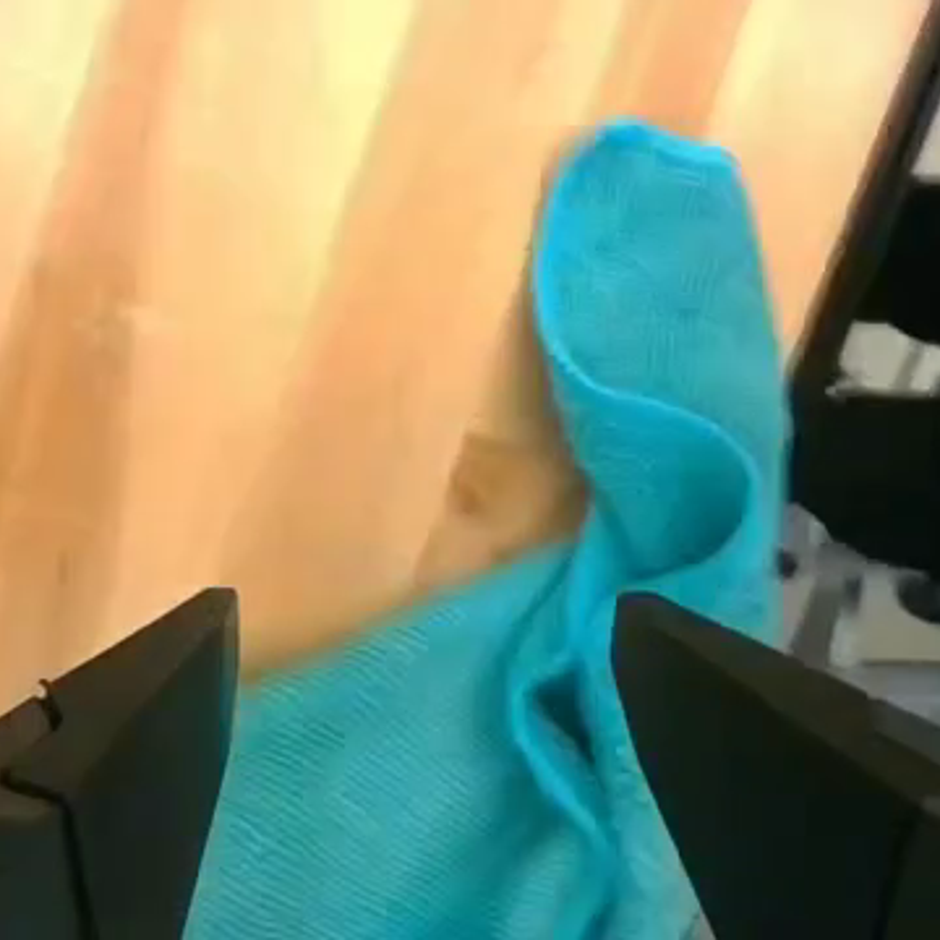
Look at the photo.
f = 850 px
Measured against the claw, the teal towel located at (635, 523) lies right.
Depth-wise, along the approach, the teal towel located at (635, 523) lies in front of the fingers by 6.7cm.
